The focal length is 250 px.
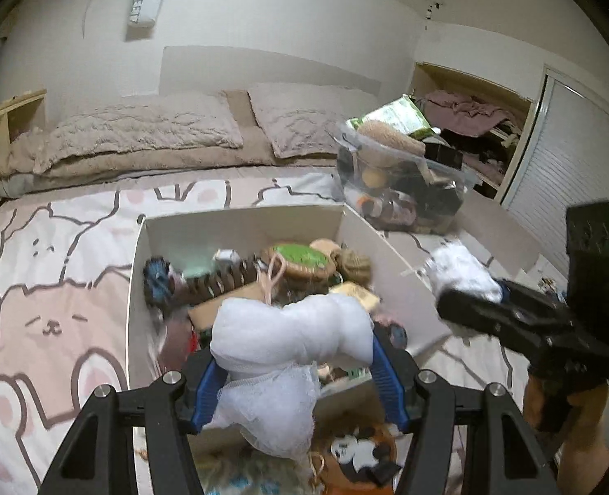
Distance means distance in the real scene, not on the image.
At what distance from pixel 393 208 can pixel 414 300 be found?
326 millimetres

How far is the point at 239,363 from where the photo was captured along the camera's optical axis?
0.077 m

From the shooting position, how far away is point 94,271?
1.006 ft

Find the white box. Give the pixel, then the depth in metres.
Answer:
(135, 293), 0.199 metres

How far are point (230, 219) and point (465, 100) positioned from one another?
1.511m

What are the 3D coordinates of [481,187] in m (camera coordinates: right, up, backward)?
(0.973, 0.342, -1.116)

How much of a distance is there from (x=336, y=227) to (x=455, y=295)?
30.8cm

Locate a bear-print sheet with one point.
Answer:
(52, 310)

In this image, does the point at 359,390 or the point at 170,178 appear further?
the point at 170,178

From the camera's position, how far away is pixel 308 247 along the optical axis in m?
0.388

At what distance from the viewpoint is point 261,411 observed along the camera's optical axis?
0.236ft

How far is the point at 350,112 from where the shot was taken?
0.923m

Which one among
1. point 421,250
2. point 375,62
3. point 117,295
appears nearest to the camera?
point 117,295

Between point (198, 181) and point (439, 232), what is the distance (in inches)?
26.27

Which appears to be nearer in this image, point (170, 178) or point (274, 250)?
point (274, 250)

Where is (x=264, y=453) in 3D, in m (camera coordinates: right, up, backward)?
(-0.036, -0.192, -0.177)

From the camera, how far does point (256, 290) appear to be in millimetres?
259

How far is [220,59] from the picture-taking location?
2.669ft

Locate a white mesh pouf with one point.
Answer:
(287, 343)

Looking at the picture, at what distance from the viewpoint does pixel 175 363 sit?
0.639ft
